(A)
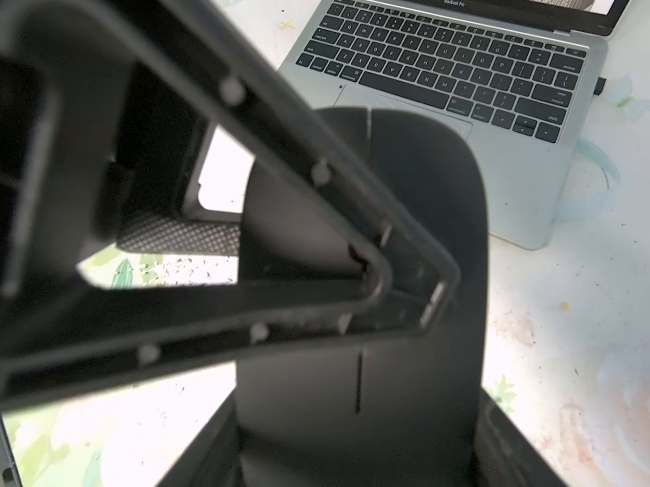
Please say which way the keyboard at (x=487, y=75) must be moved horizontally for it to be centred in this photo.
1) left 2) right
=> 1
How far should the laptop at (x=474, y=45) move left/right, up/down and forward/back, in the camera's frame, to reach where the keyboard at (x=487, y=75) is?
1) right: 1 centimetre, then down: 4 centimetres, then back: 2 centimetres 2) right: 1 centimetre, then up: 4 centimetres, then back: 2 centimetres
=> 1
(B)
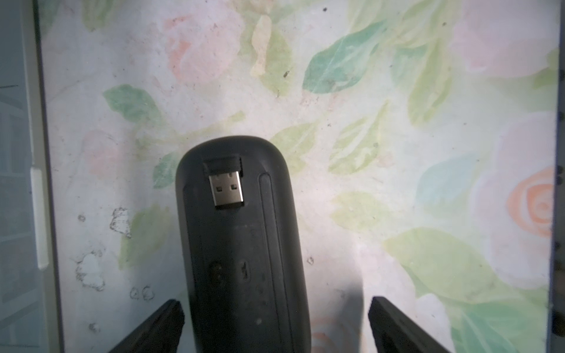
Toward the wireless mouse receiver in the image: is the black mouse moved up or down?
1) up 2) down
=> 1
